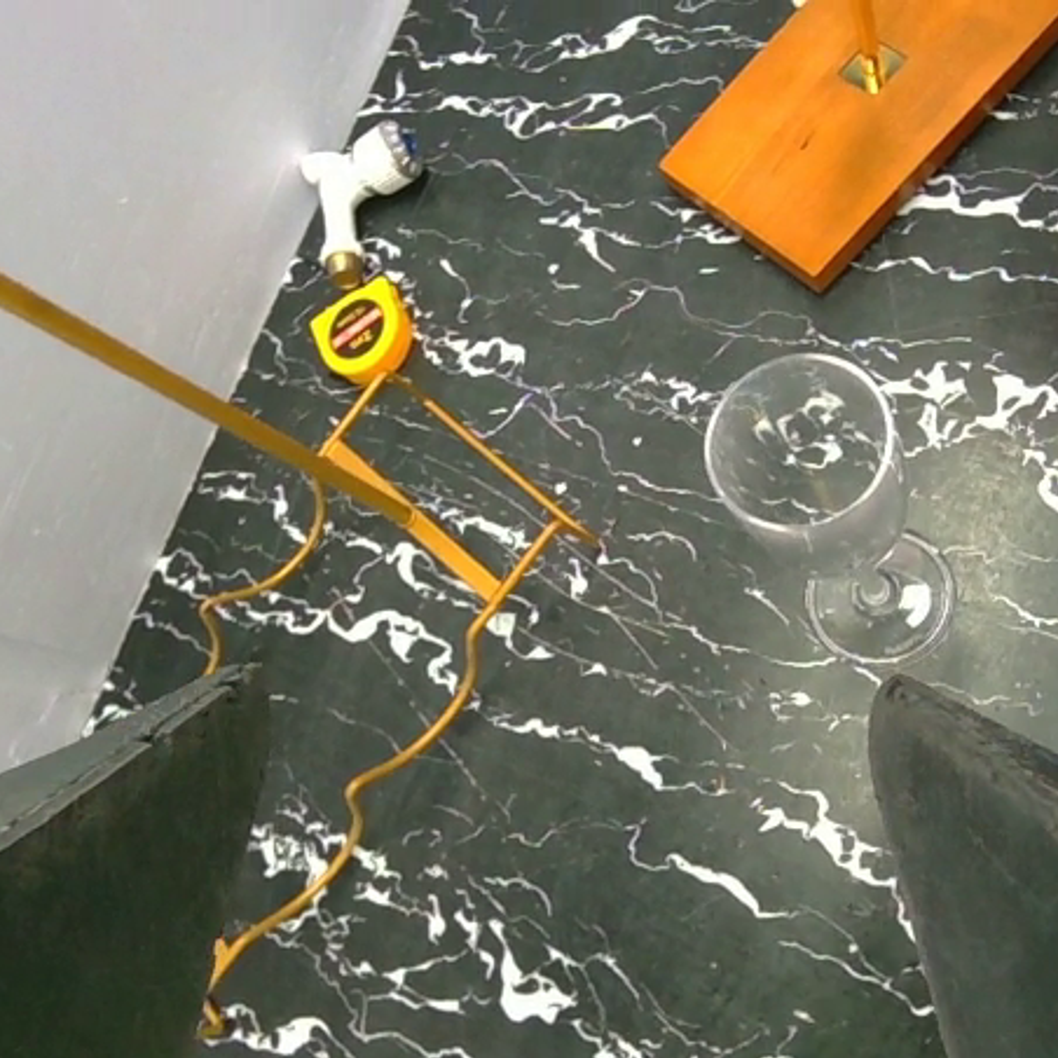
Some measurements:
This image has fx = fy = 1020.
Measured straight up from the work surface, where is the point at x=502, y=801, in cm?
0 centimetres

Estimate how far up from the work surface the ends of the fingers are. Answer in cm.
34 centimetres

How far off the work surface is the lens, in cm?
48 centimetres

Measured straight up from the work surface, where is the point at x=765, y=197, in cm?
2 centimetres

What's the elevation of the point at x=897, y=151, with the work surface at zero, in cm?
2 centimetres

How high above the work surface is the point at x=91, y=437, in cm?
8 centimetres

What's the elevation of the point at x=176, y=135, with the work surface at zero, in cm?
11 centimetres

